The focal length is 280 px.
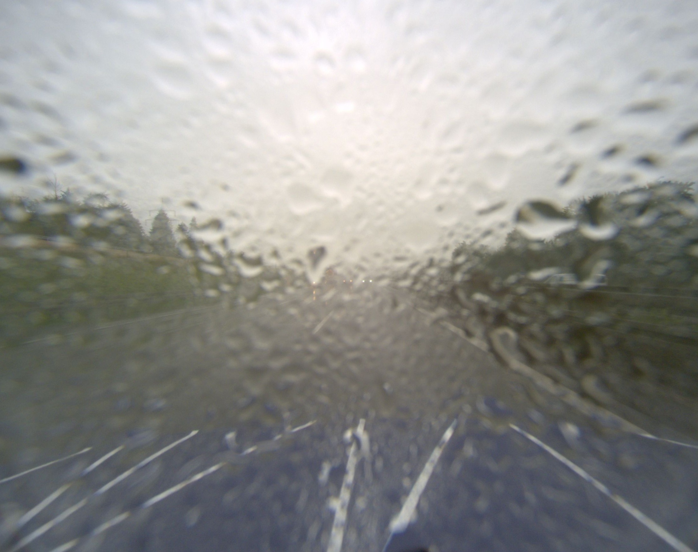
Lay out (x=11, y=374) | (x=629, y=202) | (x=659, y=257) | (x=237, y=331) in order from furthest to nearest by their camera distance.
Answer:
(x=629, y=202) > (x=659, y=257) > (x=237, y=331) > (x=11, y=374)

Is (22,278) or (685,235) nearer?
(22,278)

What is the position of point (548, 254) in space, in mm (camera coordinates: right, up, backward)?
(32791, 3404, -44113)

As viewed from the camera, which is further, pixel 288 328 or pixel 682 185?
pixel 682 185

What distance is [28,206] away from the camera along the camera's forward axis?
69.7 m

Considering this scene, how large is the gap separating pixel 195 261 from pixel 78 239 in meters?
74.3

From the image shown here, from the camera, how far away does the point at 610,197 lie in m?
33.4

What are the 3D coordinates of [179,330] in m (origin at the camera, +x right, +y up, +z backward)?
(-5.55, -1.80, -9.52)

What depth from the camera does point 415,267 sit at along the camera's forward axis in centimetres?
305

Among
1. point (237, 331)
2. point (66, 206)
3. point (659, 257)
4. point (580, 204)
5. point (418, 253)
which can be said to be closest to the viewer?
point (418, 253)

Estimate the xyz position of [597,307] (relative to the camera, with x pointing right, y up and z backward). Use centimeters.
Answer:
(460, -58, -491)

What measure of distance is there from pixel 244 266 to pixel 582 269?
47337 millimetres

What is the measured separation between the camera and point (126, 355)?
643cm

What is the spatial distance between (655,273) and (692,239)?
429cm

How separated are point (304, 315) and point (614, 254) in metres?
37.7

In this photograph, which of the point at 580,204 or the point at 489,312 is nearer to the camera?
the point at 489,312

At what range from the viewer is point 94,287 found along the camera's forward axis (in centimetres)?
1730

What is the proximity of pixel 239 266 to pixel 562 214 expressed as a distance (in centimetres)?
4880

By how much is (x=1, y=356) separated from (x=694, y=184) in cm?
4941

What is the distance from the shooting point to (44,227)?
7356 cm

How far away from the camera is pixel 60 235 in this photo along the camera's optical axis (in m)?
78.7

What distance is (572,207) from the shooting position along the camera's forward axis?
38689 mm

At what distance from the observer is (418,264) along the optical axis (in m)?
2.94
